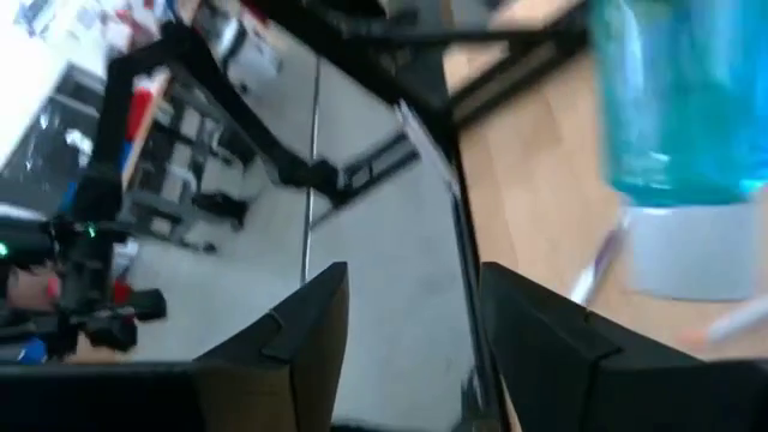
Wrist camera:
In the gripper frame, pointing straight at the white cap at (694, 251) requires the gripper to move down.
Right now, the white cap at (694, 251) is 339 millimeters from the gripper tips.
